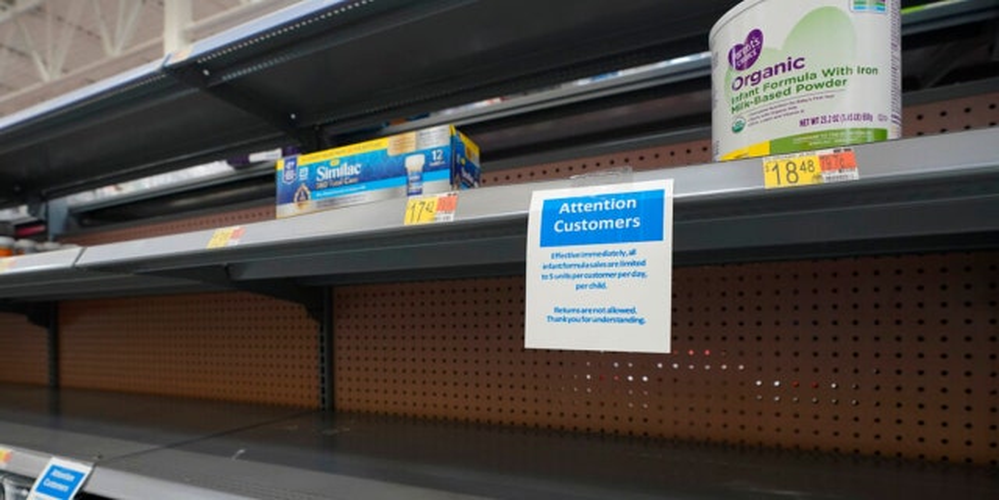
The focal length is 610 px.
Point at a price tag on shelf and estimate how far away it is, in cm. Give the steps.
Location: (810, 167)
Opposite edges: (764, 172), (856, 164)
Apparent size = sqrt((856 - 764)^2 + (172 - 164)^2) = 92 px
Physical size: about 7.2 cm
Depth = focal length * physical size / apparent size = 610 * 7.2 / 92 = 47.7 cm
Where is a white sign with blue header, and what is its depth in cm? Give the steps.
Location: (600, 267)
Opposite edges: (583, 349), (618, 185)
Apparent size = sqrt((618 - 583)^2 + (349 - 185)^2) = 168 px
Physical size: about 14.8 cm
Depth = focal length * physical size / apparent size = 610 * 14.8 / 168 = 53.7 cm
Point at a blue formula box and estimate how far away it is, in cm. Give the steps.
Location: (378, 171)
Opposite edges: (278, 188), (478, 153)
Apparent size = sqrt((478 - 278)^2 + (188 - 153)^2) = 203 px
Physical size: about 25.4 cm
Depth = focal length * physical size / apparent size = 610 * 25.4 / 203 = 76.3 cm
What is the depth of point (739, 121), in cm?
53.2
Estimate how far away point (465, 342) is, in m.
1.02
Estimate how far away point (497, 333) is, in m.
0.99
